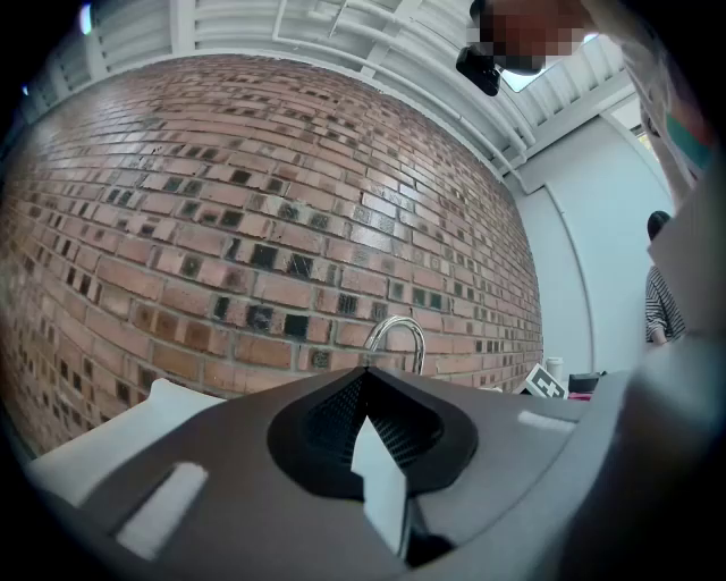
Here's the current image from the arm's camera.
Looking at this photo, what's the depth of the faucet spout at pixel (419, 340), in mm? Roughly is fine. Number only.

340

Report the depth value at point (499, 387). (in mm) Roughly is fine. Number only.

568

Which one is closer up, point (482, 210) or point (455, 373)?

point (455, 373)

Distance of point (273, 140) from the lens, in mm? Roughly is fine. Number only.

373

